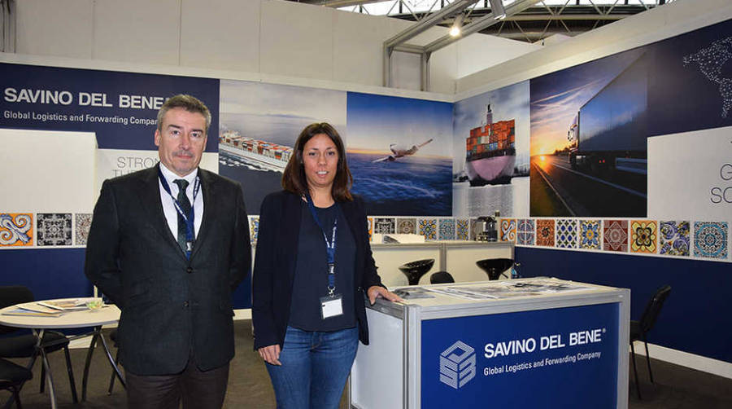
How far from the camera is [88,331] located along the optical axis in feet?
17.8

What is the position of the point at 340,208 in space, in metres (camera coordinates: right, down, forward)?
(-0.10, 0.02, 1.95)

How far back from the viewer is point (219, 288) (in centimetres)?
165

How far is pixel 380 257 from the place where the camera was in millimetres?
5645

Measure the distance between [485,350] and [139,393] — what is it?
1.31m

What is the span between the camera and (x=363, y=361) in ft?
7.57

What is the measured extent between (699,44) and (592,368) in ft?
12.2

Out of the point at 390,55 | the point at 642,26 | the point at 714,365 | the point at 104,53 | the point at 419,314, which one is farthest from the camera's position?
the point at 390,55

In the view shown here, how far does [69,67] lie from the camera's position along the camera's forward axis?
19.6 ft

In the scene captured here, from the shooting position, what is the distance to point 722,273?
438 cm

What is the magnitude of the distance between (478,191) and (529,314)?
528cm

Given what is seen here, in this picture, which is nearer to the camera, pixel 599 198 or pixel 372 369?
pixel 372 369

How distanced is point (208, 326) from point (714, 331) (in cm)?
461

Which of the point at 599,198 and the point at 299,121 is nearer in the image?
the point at 599,198

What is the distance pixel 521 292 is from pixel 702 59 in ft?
11.9

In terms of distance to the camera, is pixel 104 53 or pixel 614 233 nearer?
pixel 614 233

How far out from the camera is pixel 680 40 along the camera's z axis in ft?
15.7

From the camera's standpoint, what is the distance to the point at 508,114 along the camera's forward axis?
268 inches

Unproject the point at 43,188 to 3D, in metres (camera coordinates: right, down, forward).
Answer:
(-3.31, -0.16, 5.18)

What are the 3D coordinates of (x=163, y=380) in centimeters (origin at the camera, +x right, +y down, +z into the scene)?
(-63, 55, 158)

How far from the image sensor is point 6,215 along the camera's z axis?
5.27 m

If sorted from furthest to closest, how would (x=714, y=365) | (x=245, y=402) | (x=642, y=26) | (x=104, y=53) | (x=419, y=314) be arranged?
(x=104, y=53), (x=642, y=26), (x=714, y=365), (x=245, y=402), (x=419, y=314)

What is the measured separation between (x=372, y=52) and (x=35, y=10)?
4.42 meters
